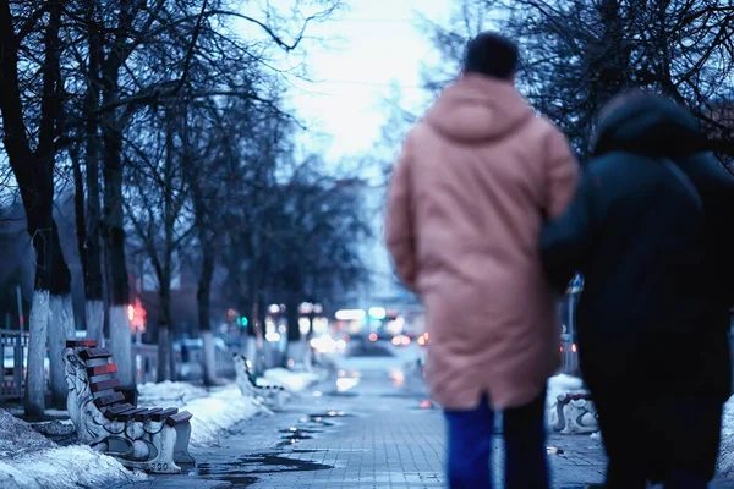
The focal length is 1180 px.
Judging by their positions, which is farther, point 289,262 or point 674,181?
point 289,262

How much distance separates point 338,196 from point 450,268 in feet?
159

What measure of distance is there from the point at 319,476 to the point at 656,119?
6.45 metres

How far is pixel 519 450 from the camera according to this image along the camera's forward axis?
166 inches

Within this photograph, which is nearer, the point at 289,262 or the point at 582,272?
the point at 582,272

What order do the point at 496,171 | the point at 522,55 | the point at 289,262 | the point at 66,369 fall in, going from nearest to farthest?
the point at 496,171
the point at 66,369
the point at 522,55
the point at 289,262

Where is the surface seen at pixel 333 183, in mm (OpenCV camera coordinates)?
(-1442, -2595, 50750)

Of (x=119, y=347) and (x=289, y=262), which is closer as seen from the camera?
(x=119, y=347)

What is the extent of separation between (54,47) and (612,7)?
6722mm

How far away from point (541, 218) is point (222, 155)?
1822 centimetres

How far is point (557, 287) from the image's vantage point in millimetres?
4086

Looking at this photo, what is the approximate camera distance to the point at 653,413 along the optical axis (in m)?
4.18

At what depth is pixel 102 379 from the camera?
38.1ft

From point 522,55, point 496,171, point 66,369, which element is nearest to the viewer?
point 496,171

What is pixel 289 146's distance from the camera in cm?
2475

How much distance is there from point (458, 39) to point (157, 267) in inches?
392

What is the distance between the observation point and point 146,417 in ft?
35.4

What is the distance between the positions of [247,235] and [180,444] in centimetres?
3051

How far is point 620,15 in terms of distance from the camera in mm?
14492

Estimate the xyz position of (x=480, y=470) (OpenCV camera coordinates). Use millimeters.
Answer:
(388, 774, 4062)

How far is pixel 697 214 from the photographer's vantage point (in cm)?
429

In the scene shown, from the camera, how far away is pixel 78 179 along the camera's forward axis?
1983cm

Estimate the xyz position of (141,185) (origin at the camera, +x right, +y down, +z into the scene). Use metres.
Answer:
(-3.72, -0.98, 19.53)
